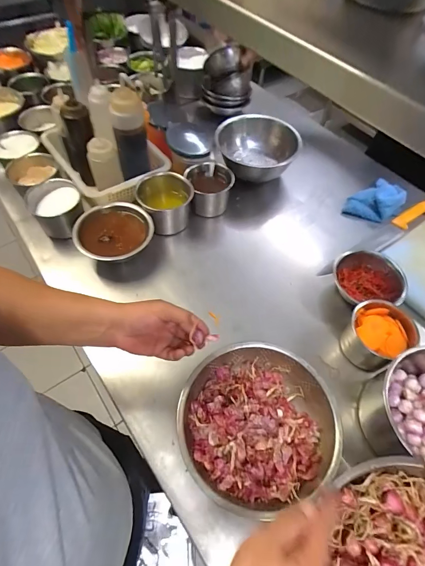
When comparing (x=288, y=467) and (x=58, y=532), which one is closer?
(x=58, y=532)

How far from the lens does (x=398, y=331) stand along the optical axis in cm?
60.9

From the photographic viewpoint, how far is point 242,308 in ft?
2.402

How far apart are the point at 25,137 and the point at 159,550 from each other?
3.931 ft

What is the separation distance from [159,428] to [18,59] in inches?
51.15

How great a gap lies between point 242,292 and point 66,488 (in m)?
0.519

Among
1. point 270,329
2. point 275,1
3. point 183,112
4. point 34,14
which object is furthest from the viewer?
point 34,14

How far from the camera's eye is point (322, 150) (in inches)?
39.25

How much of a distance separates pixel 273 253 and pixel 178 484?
0.541 m

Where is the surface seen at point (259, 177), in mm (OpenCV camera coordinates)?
(127, -284, 850)

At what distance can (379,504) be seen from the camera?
416 mm

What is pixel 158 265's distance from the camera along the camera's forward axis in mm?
789

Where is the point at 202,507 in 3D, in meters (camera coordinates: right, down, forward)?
(-0.016, 0.365, 0.512)

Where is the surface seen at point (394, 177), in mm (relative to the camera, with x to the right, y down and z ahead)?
(567, -330, 984)

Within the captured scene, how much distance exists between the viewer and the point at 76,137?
796 mm

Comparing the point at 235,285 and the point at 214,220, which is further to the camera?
the point at 214,220

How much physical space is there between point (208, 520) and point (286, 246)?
0.605 meters

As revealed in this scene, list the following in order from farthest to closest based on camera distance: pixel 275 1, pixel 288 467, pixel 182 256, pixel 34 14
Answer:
pixel 34 14
pixel 182 256
pixel 288 467
pixel 275 1

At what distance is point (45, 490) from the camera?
28.4 centimetres

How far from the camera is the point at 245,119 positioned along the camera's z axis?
3.047ft

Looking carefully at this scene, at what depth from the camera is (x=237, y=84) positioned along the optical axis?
3.437 feet

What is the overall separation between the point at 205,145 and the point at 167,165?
0.223 metres

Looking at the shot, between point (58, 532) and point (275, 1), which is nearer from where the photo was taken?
point (58, 532)
